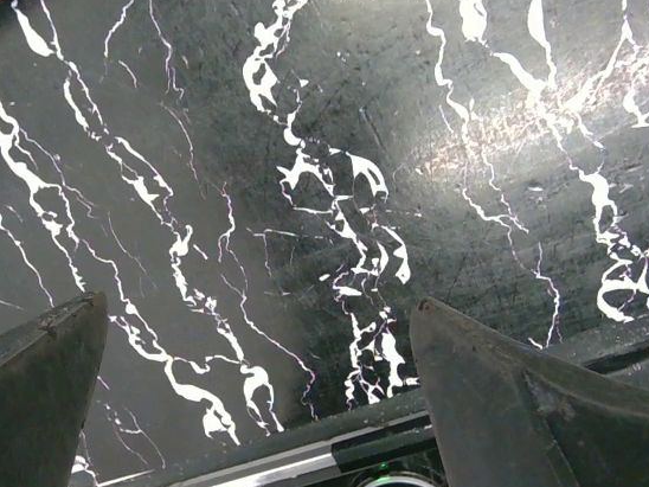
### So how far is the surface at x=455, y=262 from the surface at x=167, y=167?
16.9 centimetres

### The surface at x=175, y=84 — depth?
Looks like 26.4 centimetres.

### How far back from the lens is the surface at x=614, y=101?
Estimated at 26.0 centimetres.

